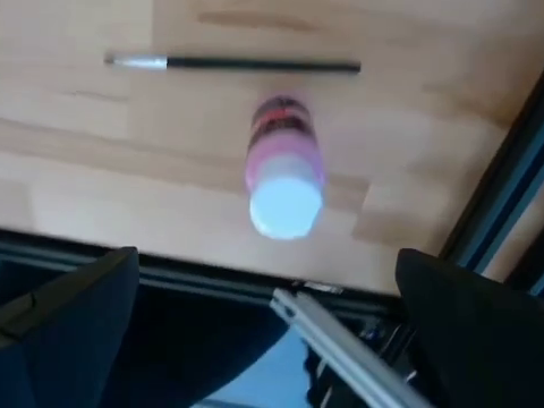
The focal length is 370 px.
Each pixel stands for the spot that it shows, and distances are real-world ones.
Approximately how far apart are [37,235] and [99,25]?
0.562ft

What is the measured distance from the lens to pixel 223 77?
206mm

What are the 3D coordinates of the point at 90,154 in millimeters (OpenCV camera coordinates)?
(-120, -33, 232)

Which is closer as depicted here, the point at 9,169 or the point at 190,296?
the point at 9,169

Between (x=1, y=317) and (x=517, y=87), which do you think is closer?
(x=1, y=317)

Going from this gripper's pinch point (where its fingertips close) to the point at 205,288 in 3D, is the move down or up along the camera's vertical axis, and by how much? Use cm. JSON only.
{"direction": "down", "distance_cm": 5.0}

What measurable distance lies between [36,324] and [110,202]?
8.27 inches

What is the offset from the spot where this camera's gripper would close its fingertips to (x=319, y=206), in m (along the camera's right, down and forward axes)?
(0.017, -0.017, 0.025)

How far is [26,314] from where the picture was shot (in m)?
0.061

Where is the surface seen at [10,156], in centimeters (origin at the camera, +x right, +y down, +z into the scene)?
(-17.8, -3.2, 23.4)

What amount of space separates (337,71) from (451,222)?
132mm

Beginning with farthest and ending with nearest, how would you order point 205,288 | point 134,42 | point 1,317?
point 205,288 > point 134,42 > point 1,317

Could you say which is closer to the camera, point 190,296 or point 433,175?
point 433,175

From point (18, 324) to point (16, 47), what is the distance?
0.205 m

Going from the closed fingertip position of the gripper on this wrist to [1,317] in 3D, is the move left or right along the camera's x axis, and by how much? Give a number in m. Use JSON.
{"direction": "left", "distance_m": 0.047}

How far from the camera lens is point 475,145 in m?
0.228

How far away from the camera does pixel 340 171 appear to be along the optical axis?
0.238 metres

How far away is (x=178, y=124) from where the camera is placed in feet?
0.726

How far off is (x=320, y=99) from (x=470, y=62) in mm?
79

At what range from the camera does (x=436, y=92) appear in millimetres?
211

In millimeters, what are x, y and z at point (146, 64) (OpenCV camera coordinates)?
(-71, -79, 201)

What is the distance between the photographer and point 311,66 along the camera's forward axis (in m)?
0.202

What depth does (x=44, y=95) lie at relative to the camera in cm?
21.1

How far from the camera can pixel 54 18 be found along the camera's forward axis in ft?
0.618

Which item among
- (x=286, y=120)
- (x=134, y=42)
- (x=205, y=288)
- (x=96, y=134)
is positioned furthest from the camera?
(x=205, y=288)

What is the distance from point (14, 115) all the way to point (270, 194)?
192mm

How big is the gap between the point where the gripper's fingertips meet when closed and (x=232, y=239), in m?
0.162
